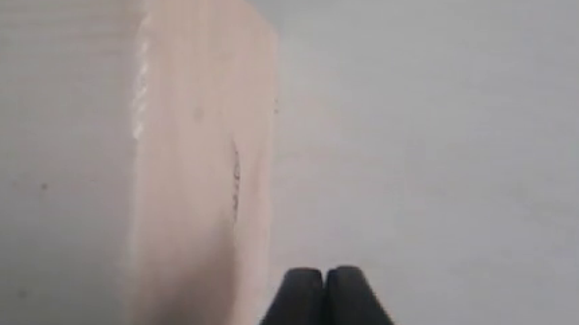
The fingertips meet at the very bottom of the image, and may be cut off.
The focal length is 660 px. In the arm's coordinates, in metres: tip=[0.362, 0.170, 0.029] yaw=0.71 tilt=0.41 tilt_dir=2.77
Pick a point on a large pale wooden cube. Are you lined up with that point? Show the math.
Large pale wooden cube: pixel (81, 73)
Where the gripper would land: (357, 266)
Error right in the picture ≈ -0.029 m
Error up in the picture ≈ 0.042 m
Picture right, in the arm's axes = (cos(yaw), sin(yaw)) = (cos(0.71), sin(0.71)) = (0.758, 0.652)
Picture up, in the arm's axes = (-sin(yaw), cos(yaw)) = (-0.652, 0.758)
Move = error right × picture right + error up × picture up = -0.029 × (0.758, 0.652) + 0.042 × (-0.652, 0.758) = (-0.049, 0.013) m
Goal = tip + move = (0.362, 0.170) + (-0.049, 0.013) = (0.313, 0.183) m
Distance to move = √((-0.049)² + 0.013²) = 0.051 m
Lined up (within 0.02 m)? 0.051 ≥ 0.02, so no
